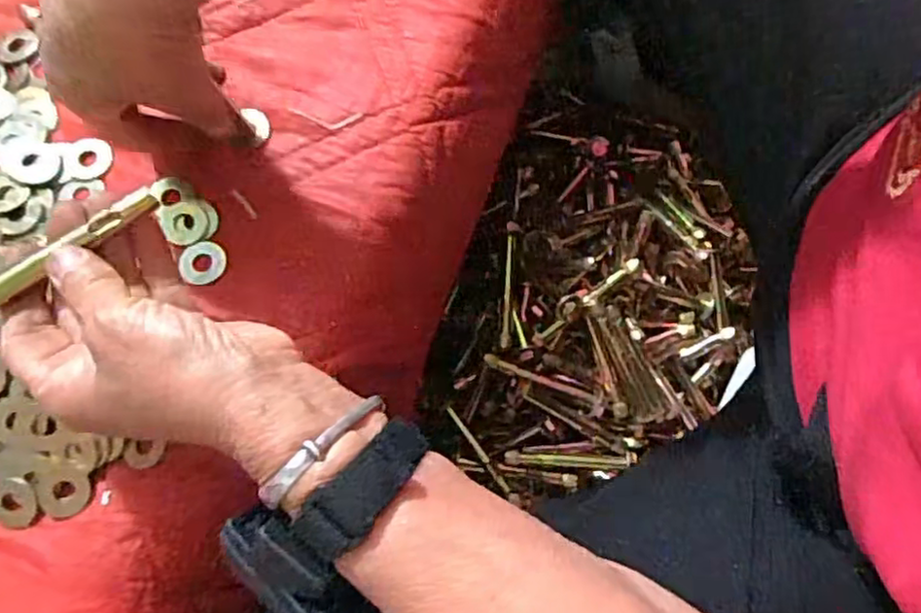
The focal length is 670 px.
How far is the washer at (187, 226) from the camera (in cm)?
36.3
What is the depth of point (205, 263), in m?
0.356
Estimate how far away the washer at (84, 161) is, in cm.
37.0
